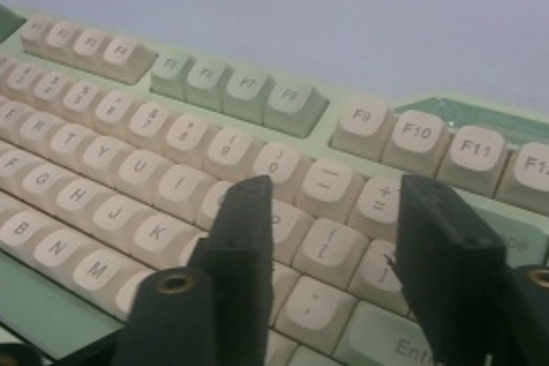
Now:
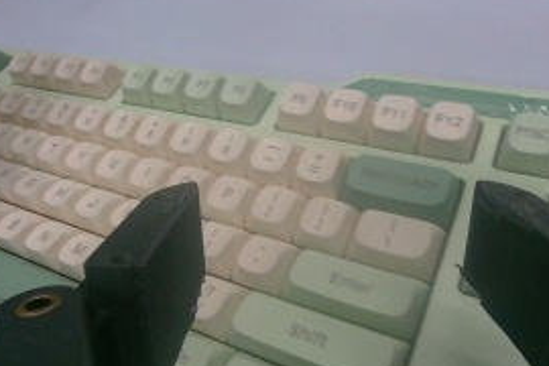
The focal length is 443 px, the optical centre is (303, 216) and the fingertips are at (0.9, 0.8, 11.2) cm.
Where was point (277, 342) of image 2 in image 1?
out of view
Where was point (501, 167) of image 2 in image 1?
out of view
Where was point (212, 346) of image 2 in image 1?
out of view
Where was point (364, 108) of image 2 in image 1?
[440, 138]
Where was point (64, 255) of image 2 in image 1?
[79, 275]
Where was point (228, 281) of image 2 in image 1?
[274, 330]
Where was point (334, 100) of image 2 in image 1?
[405, 123]
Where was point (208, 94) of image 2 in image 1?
[253, 96]
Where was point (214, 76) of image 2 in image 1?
[262, 75]
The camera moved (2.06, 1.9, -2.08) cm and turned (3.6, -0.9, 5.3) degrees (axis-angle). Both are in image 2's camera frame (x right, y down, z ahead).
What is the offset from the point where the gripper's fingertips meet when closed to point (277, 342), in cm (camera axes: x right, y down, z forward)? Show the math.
Same point in image 1: out of view, so can't triangulate
Depth by eye ~ 12.1 cm
Right of the camera = (x - centre x) * depth / focal length = (277 - 303) * 12.1 / 443 = -0.7 cm
Down from the camera = (y - centre y) * depth / focal length = (342 - 216) * 12.1 / 443 = 3.4 cm
From the fingertips = (right, down, depth) - fingertips = (-0.7, 3.4, 12.1) - (0.9, 0.8, 11.2) = (-1.6, 2.6, 0.9) cm
If I closed now, would that point be between the fingertips? no
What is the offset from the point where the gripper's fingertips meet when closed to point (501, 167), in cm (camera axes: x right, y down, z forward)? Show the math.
Same point in image 1: out of view, so can't triangulate
Depth by eye ~ 14.1 cm
Right of the camera = (x - centre x) * depth / focal length = (501 - 303) * 14.1 / 443 = 6.3 cm
Down from the camera = (y - centre y) * depth / focal length = (167 - 216) * 14.1 / 443 = -1.6 cm
From the fingertips = (right, down, depth) - fingertips = (6.3, -1.6, 14.1) - (0.9, 0.8, 11.2) = (5.4, -2.4, 2.9) cm
If I closed now, would that point be between the fingertips? no
